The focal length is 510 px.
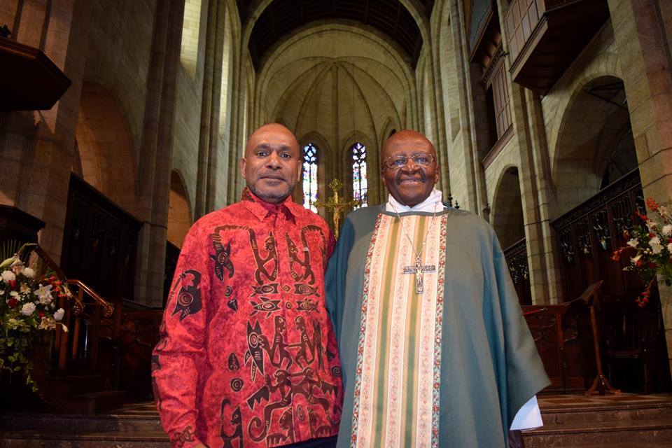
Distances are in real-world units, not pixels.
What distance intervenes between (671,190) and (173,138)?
8.19 metres

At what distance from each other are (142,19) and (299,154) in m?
8.85

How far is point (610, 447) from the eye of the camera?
3574 mm

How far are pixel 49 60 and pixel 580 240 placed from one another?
24.7 feet

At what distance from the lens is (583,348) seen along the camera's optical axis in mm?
6062

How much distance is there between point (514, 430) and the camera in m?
1.59

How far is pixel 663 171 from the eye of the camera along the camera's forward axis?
4.97 metres

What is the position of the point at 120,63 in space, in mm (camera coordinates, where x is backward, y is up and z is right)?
(-8250, 2596, -3479)

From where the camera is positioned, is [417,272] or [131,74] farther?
[131,74]

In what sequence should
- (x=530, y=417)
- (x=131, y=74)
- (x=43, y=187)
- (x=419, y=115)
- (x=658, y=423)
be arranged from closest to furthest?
(x=530, y=417) < (x=658, y=423) < (x=43, y=187) < (x=131, y=74) < (x=419, y=115)

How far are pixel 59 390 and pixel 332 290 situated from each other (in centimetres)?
344

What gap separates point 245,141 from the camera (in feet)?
61.1

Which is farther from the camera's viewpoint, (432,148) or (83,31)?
(83,31)

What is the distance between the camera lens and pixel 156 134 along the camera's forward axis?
939cm

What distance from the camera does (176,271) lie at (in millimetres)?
1563

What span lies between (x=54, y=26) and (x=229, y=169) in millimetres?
10916

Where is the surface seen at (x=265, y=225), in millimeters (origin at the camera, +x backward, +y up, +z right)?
(-1720, -4, -237)

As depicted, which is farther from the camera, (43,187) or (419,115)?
(419,115)

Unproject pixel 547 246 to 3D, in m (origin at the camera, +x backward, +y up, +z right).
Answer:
(-8.93, -0.39, 3.70)

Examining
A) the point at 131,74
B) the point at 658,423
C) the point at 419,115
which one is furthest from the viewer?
the point at 419,115

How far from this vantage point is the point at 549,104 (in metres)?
9.30

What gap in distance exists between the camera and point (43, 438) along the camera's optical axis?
351 cm

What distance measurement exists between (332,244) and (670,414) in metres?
3.73
